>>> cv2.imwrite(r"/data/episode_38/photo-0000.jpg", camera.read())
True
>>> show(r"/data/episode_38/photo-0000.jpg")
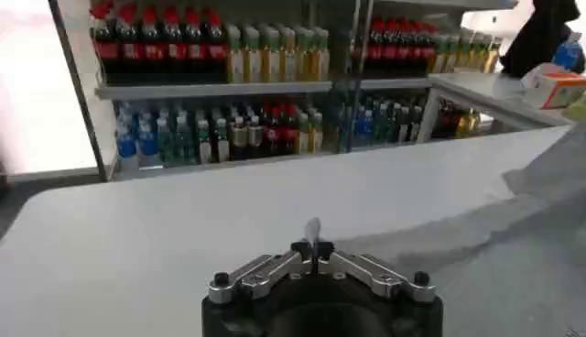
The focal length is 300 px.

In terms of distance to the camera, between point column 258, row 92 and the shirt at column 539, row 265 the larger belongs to point column 258, row 92.
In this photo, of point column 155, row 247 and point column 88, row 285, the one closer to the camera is point column 88, row 285.
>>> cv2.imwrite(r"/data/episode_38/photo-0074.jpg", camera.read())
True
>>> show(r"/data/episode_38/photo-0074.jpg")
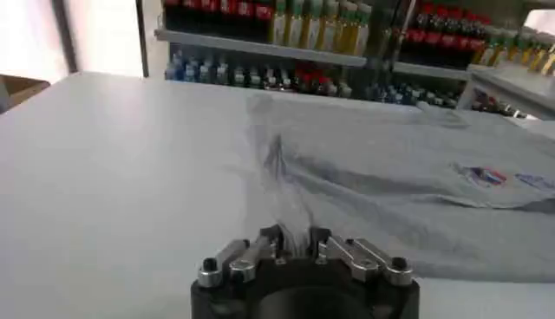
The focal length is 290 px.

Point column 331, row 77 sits 143.9 cm from the camera.
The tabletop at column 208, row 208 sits 24.6 cm from the camera.
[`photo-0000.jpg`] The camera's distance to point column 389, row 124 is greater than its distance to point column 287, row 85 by 28.0 cm.
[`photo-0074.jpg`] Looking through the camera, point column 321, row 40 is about 120.7 cm away.
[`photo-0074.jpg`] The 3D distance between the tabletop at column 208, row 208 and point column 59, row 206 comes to 11.4 cm.
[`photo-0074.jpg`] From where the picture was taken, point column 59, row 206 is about 22.3 cm away.
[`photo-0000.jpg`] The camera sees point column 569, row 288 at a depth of 30.9 cm.
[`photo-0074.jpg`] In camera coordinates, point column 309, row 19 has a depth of 116.5 cm.
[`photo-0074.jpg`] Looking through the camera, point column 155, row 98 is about 42.1 cm away.
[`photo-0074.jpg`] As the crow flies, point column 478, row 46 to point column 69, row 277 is 163.3 cm.
